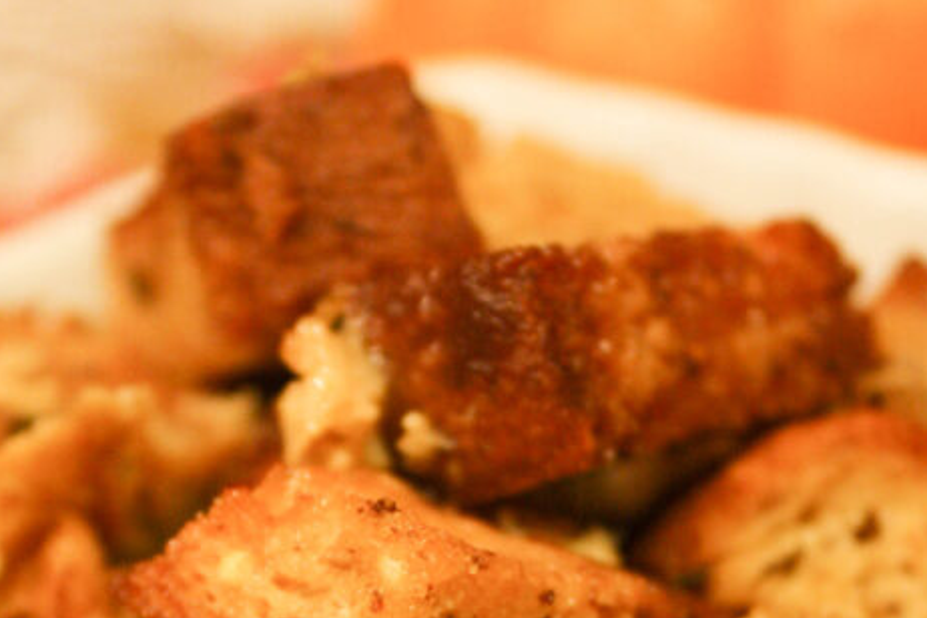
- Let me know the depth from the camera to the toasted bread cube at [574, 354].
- 8.2 inches
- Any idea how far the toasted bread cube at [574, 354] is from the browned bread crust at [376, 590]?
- 1.1 inches
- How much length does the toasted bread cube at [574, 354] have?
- 1.6 inches
